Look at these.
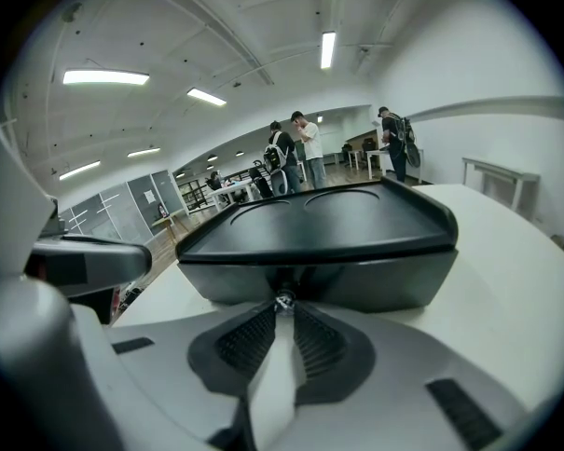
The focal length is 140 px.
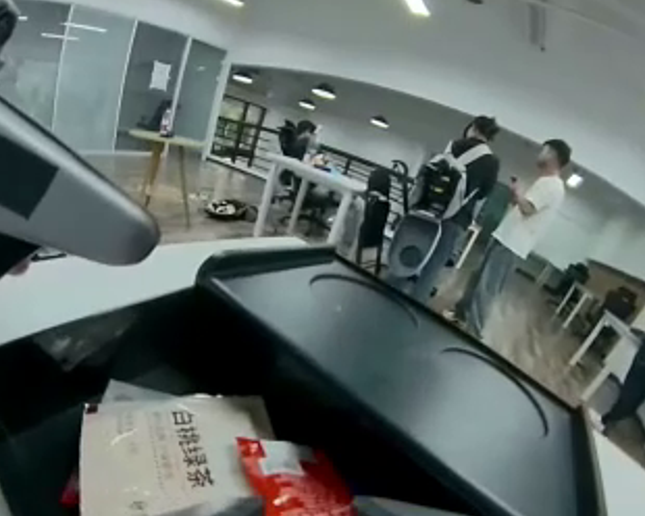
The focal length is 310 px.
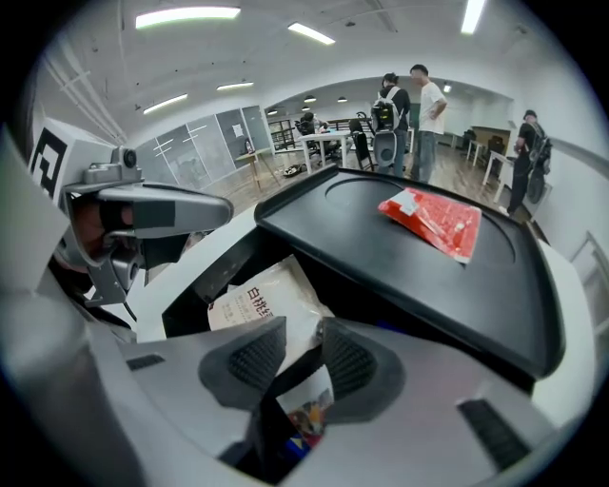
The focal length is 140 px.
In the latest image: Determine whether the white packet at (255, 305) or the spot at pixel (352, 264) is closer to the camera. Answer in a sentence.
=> Of the white packet at (255, 305) and the spot at pixel (352, 264), the lower depth value goes to the spot at pixel (352, 264).
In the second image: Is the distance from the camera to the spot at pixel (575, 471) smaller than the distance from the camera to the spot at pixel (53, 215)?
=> No
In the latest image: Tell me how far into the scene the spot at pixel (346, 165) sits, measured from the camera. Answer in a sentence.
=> Seen from the camera, the spot at pixel (346, 165) lies at a depth of 2.00 metres.
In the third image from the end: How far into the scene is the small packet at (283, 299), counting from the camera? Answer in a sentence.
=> In camera coordinates, the small packet at (283, 299) has a depth of 0.11 metres.
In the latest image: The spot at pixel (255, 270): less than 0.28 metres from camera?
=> Yes
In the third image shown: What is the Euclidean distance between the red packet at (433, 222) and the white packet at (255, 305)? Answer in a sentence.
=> The white packet at (255, 305) lies at a distance from the red packet at (433, 222) of about 0.16 metres.
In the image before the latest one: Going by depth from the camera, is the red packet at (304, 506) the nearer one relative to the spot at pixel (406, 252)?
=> Yes
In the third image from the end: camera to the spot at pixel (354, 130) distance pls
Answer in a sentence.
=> From where the picture was taken, the spot at pixel (354, 130) is about 4.00 metres away.
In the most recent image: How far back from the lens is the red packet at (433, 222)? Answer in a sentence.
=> The red packet at (433, 222) is at a depth of 0.08 metres.
